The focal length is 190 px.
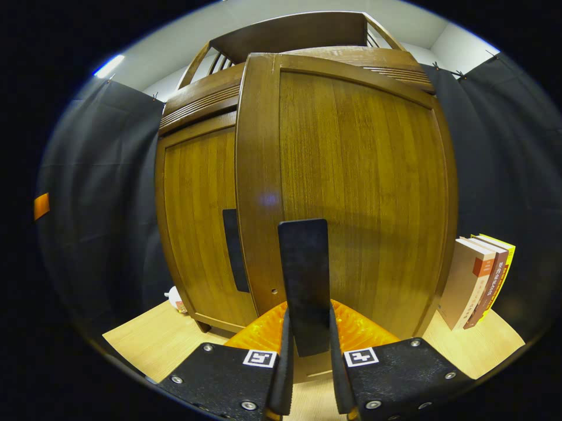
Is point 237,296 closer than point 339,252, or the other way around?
point 339,252

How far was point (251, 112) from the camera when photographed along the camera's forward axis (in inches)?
5.39

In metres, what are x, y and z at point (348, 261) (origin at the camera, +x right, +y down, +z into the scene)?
(0.063, 0.056, 0.165)

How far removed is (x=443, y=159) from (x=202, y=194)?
388 millimetres

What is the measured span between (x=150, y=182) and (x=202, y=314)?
0.833 m

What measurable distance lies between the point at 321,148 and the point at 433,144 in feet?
0.499

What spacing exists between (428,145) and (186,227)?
1.418 ft

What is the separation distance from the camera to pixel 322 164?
0.522 ft

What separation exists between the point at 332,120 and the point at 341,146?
31 millimetres

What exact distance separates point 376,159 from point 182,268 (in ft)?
1.427

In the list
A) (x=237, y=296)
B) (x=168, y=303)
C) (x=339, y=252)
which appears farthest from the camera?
(x=168, y=303)

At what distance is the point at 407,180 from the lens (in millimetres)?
162

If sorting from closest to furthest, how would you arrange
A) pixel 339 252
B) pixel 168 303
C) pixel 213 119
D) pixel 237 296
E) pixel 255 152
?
pixel 255 152 → pixel 339 252 → pixel 213 119 → pixel 237 296 → pixel 168 303

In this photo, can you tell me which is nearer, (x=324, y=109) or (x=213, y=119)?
(x=324, y=109)

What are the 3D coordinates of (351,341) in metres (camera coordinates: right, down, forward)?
(0.034, 0.079, 0.071)

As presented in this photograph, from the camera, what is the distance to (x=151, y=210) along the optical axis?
84.6cm

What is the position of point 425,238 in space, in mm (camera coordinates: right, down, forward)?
(169, 37, 170)

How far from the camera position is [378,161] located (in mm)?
160

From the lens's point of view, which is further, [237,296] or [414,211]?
[237,296]

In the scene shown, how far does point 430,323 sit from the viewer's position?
0.329 metres

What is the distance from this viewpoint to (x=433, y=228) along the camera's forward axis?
0.560 ft

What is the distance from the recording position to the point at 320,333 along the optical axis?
0.357 feet

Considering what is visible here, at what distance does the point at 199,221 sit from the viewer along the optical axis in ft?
1.103
